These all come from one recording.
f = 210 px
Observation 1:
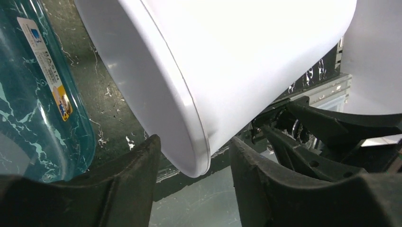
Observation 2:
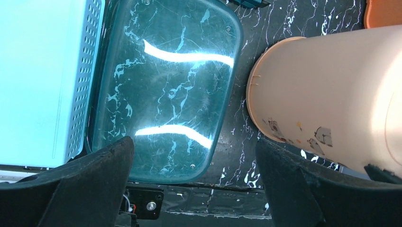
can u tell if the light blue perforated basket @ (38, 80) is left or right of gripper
left
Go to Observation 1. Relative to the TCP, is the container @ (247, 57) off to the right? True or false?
true
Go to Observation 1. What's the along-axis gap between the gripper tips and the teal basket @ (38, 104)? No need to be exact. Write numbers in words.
twelve centimetres
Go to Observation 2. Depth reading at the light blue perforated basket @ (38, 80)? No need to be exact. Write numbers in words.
twenty-seven centimetres
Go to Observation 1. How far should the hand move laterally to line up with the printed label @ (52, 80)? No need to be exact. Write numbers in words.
left eighteen centimetres
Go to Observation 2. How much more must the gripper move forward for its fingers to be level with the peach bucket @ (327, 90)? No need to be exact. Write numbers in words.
twelve centimetres
